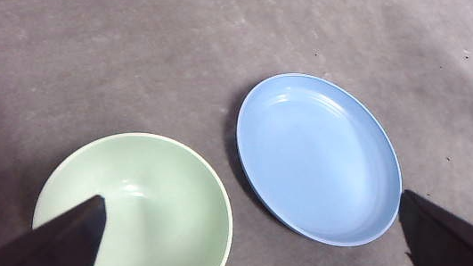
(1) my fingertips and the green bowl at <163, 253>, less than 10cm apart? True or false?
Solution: False.
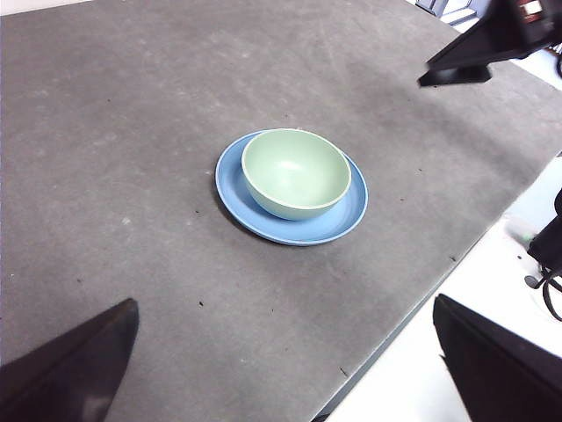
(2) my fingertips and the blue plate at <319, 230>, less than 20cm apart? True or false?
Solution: False.
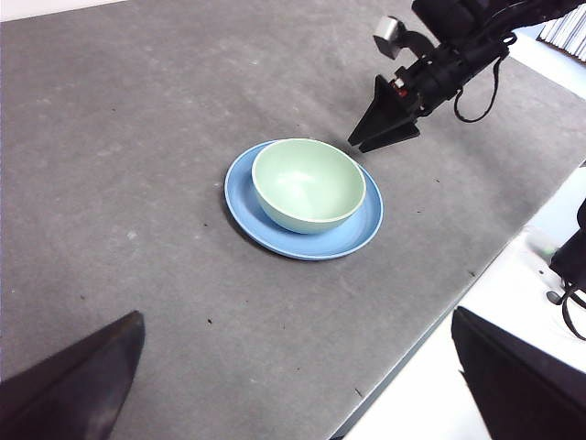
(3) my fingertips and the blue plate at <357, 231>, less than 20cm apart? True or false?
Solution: False.
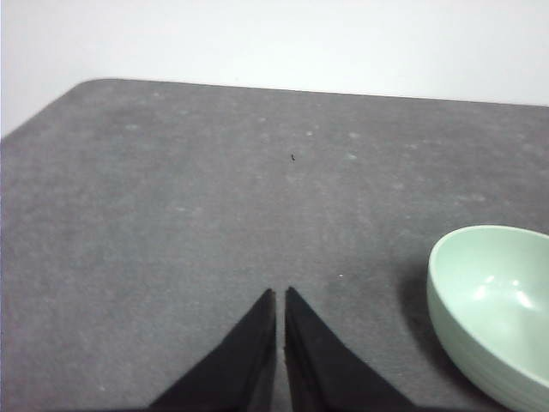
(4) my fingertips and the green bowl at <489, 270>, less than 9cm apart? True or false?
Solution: False.
